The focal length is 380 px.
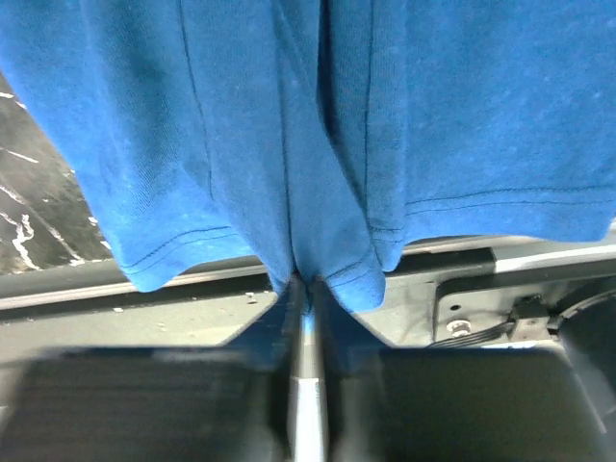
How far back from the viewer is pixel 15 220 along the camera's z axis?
18.0cm

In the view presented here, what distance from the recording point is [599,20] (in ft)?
0.379

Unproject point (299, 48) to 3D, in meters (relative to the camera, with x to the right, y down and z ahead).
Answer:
(-0.004, -0.055, 0.110)

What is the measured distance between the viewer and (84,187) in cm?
14.5

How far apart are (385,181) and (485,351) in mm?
109

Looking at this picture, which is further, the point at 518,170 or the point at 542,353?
the point at 518,170

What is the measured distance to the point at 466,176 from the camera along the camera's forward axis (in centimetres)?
14.7

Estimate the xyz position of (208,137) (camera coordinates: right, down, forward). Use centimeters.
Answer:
(-3.6, -3.4, 13.1)

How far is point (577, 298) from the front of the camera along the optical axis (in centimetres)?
20.9

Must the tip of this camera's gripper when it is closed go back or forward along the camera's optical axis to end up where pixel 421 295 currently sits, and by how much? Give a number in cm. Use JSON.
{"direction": "forward", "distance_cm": 7.6}

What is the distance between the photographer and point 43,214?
0.177 meters

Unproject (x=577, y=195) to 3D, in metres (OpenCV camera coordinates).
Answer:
(0.106, -0.016, 0.149)

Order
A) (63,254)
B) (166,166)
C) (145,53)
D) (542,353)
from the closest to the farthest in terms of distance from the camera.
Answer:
(542,353) < (145,53) < (166,166) < (63,254)

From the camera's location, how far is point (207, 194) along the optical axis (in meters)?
0.153

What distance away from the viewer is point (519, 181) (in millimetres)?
149

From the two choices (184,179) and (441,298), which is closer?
(184,179)

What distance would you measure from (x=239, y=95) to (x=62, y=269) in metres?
0.160

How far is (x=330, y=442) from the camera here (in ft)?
0.202

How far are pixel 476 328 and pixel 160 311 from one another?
0.658ft

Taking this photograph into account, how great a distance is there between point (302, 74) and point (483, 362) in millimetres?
103

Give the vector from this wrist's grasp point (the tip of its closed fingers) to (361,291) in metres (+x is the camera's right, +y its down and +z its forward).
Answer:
(0.022, 0.004, 0.005)

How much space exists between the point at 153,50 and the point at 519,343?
0.264 metres

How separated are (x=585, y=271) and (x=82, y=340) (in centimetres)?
31.9

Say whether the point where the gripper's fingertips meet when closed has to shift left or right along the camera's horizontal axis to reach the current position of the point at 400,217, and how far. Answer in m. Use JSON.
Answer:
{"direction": "right", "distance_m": 0.037}

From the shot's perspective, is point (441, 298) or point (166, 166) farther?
point (441, 298)

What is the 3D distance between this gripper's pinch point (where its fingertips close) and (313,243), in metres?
0.020

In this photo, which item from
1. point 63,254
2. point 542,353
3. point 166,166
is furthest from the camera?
point 63,254
